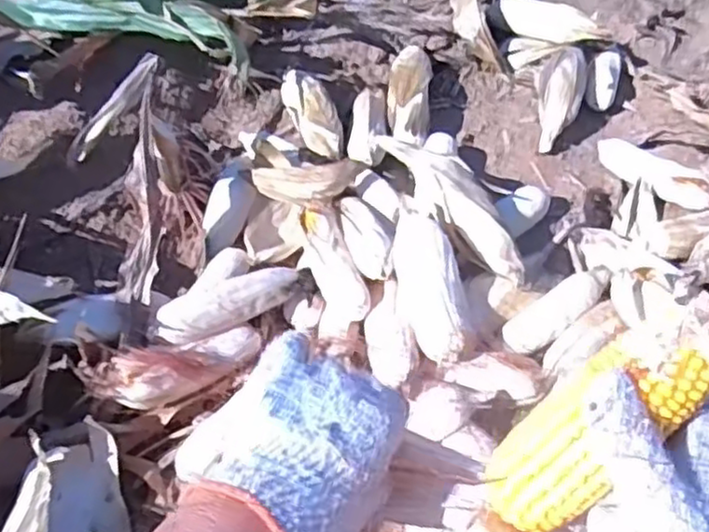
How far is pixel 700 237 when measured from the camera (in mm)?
977

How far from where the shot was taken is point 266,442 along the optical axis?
1.133ft

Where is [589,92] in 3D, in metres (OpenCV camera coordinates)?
(0.403, -0.297, 1.223)

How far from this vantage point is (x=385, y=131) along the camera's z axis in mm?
1090

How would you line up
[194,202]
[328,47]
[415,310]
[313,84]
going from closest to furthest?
[415,310] → [194,202] → [313,84] → [328,47]

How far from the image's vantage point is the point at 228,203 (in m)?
0.996

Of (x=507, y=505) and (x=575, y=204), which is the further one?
(x=575, y=204)

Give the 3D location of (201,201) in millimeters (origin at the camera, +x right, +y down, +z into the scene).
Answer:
(-222, -94, 1029)

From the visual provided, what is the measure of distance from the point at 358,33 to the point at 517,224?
1.660 feet

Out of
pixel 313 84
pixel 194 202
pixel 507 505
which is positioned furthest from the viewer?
pixel 313 84

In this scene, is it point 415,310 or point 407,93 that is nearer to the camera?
point 415,310

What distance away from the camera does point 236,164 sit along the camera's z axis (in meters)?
1.026

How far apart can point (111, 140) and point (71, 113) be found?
6.8 cm

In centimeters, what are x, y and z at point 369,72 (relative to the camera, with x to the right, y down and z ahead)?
(2.7, -34.3, 125.9)

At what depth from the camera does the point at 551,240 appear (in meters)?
1.049

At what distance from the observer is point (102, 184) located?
1008 mm

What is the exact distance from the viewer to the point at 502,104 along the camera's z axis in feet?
4.032

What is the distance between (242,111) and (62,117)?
0.954 feet

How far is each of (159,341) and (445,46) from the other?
0.777 m

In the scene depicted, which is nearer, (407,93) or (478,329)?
(478,329)

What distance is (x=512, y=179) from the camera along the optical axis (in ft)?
3.706

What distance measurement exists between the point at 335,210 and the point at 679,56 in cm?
82.2

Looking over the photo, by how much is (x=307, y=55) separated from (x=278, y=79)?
91mm
